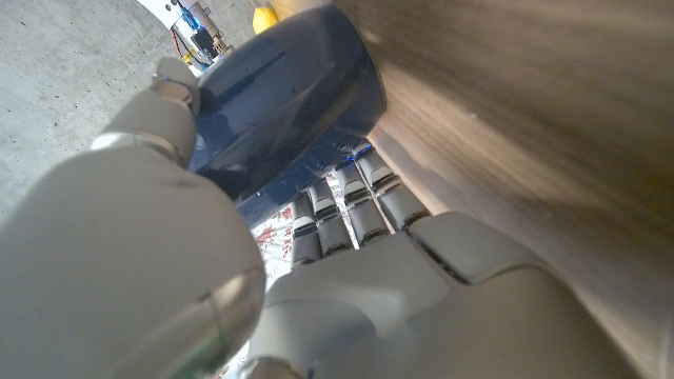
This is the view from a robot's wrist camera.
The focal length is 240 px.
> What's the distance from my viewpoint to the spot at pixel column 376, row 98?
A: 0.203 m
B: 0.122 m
B
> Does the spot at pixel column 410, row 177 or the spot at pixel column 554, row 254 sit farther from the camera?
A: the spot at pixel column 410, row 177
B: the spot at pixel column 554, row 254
A
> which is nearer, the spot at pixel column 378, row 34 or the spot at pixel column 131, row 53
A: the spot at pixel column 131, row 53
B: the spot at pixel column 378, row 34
B
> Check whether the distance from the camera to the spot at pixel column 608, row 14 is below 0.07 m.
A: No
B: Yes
B
